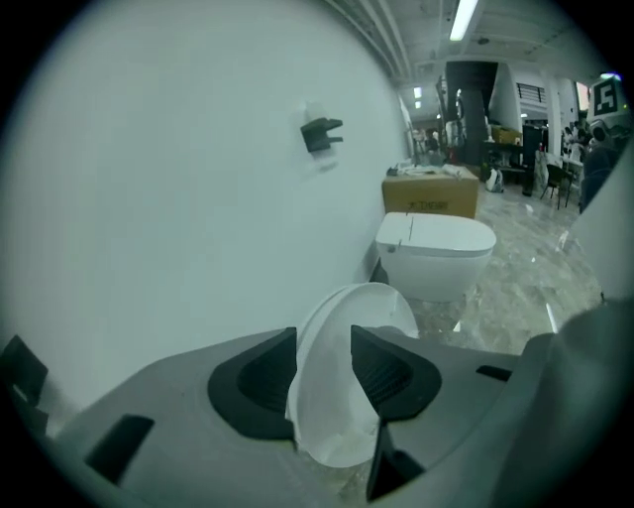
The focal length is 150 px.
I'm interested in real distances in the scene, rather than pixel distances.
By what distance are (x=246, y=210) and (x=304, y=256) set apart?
26.4 centimetres

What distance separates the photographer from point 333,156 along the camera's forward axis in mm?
639

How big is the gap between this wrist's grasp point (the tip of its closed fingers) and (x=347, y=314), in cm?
7.4

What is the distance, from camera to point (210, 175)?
272mm

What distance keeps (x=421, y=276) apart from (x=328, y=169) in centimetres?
77.8

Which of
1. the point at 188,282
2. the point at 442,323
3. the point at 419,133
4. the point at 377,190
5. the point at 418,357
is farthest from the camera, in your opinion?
the point at 419,133

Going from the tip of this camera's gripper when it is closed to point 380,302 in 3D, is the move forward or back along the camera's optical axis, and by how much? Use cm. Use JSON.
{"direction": "forward", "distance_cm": 12.7}

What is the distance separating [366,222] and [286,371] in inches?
40.28

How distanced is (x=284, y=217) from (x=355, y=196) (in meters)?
0.539

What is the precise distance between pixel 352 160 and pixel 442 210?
2.991 ft

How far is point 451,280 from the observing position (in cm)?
71.1

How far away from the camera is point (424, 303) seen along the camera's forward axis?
2.978ft

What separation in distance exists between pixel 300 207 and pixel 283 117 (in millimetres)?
327

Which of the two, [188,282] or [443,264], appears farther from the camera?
[443,264]

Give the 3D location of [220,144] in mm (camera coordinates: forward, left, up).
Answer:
(272, 247, 267)

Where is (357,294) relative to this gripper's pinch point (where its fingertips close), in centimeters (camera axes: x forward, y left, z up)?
(8.5, -3.8, 0.0)

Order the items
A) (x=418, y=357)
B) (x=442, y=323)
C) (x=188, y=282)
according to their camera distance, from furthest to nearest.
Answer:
(x=442, y=323) > (x=188, y=282) > (x=418, y=357)

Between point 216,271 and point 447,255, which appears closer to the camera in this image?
point 216,271

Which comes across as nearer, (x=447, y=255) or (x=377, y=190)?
(x=447, y=255)

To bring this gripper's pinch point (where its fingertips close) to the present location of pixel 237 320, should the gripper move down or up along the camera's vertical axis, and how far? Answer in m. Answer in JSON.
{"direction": "down", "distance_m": 0.124}

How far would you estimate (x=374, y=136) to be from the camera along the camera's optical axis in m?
1.101

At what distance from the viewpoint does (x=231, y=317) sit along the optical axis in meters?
0.339

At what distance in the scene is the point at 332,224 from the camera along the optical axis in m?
0.677

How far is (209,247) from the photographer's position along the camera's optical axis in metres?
0.292

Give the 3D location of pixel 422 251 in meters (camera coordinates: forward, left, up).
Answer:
(0.686, -0.508, 0.017)

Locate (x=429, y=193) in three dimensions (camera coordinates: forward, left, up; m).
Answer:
(1.061, -0.897, 0.514)

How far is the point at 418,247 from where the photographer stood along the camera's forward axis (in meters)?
0.686
